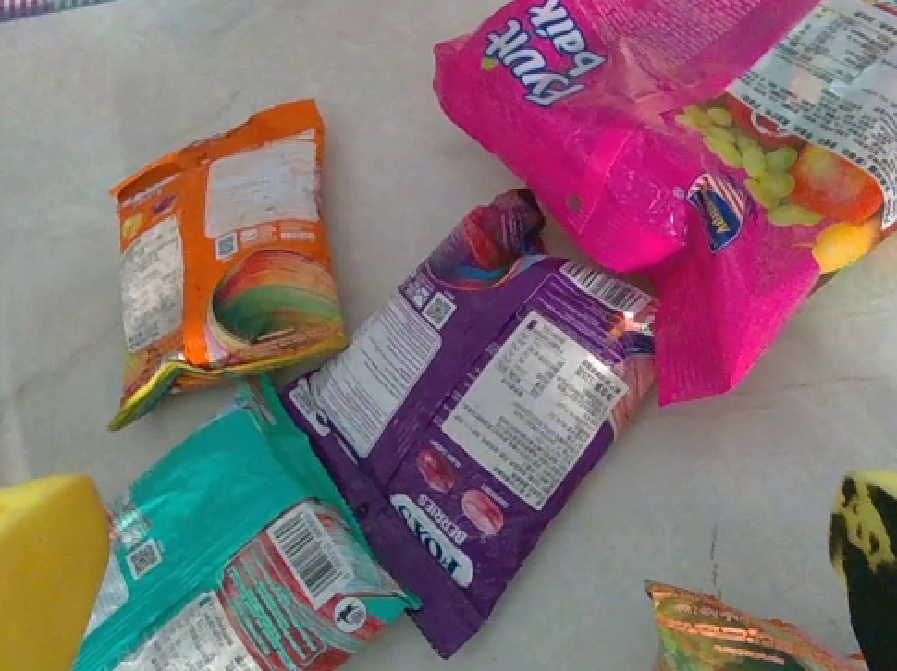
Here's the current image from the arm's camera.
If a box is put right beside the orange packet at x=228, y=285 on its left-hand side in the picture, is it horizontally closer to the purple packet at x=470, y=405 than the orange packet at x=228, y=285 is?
no
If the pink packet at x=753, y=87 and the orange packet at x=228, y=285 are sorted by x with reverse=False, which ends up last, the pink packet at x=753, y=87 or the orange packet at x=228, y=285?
the pink packet
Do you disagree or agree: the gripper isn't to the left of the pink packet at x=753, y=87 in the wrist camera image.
disagree
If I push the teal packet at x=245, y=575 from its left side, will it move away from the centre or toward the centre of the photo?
toward the centre
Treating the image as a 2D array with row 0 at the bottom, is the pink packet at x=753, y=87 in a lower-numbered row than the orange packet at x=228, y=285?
no
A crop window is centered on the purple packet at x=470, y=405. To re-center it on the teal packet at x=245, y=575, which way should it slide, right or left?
left
